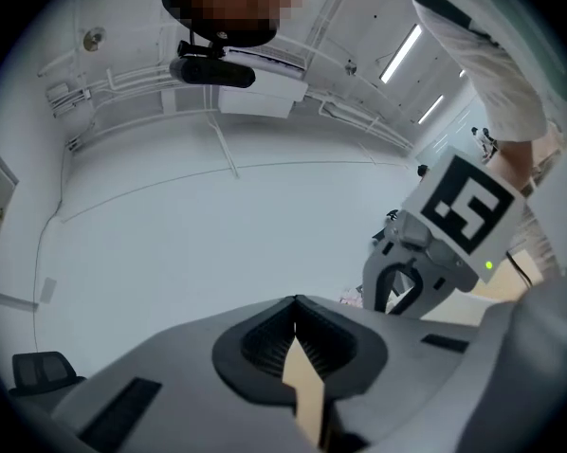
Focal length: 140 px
the point at (378, 236) or the point at (361, 163) nearer to camera
=> point at (378, 236)
Does the point at (229, 163) lie farther from the camera than the wall at (221, 250)? Answer yes or no.
=> Yes.
If I'm looking through this camera, how far away is the point at (340, 194)? Answer in mm. Leave out the unit.
=> 1461
What's the straight distance from the point at (340, 194) over to the wall at (221, 250)? Answer in mm. Leave out the unit.
=> 1279
camera to the point at (334, 256) distance pls
Answer in mm. Leave out the unit.
=> 1053
I'm wondering how far the point at (378, 236) is from the point at (229, 163). Answer in mm. Leave out the unit.
=> 1489
How far are the point at (233, 272) and the point at (334, 256) from each other? Answer in mm. Leave out the unit.
=> 730
